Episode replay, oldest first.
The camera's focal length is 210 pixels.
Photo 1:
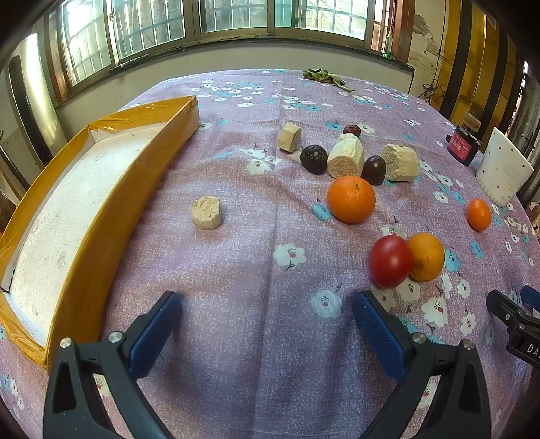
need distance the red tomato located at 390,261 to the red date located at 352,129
17.5 cm

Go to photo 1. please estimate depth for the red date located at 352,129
20.6 cm

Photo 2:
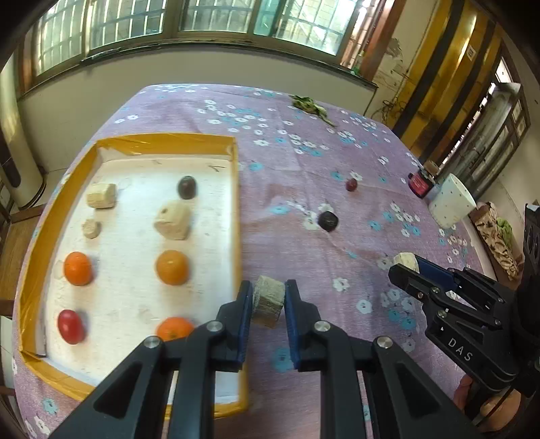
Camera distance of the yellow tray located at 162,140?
25.2 cm

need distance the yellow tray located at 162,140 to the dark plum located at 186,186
10.1 cm

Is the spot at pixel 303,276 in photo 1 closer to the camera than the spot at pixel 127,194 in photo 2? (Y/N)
Y

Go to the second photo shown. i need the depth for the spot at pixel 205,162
28.3 cm

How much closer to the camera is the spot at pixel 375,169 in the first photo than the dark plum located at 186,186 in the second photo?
6.8 cm

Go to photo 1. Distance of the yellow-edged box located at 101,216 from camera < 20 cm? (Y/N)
Y

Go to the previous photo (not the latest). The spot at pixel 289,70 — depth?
45.0 cm

